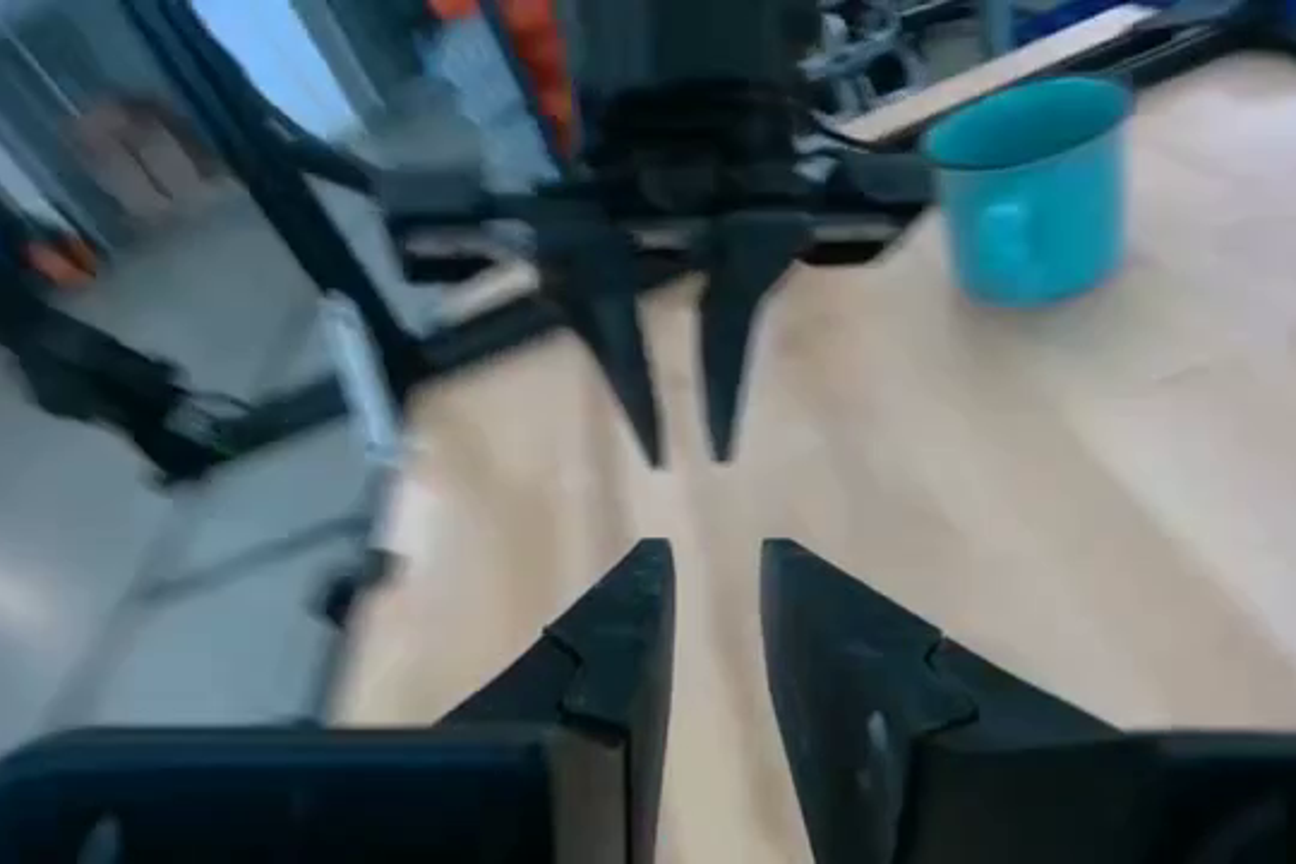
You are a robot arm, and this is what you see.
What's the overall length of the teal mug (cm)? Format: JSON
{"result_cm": 13.2}

